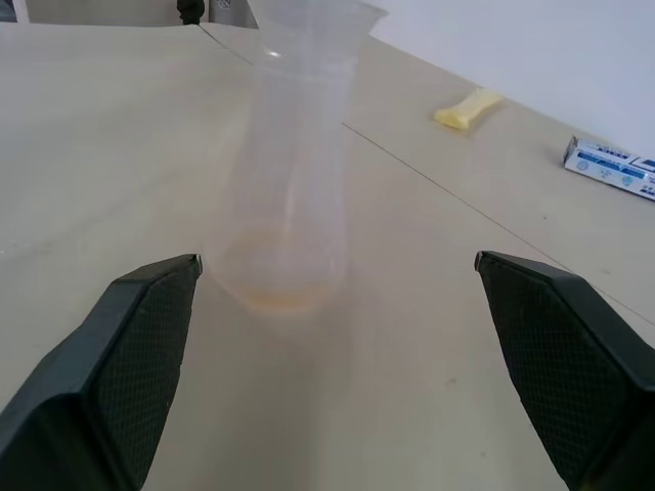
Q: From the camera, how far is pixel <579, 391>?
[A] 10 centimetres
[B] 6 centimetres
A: B
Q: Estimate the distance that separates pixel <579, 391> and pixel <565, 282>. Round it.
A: 2 centimetres
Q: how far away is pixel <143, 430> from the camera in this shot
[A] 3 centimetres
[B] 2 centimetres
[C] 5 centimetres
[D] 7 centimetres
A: D
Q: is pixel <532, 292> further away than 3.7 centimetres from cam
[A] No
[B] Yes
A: B
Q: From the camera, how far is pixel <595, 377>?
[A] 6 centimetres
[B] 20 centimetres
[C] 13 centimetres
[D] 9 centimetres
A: A
